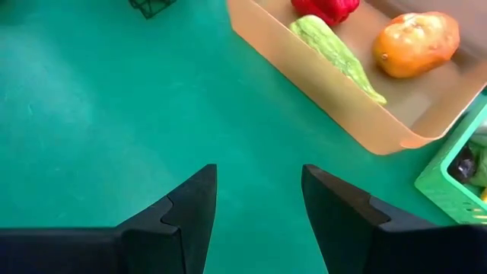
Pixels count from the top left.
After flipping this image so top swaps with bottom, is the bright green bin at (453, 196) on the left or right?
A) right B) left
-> A
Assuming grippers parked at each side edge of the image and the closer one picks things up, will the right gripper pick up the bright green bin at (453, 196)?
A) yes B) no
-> A
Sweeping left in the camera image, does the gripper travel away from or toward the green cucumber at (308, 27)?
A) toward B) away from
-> B
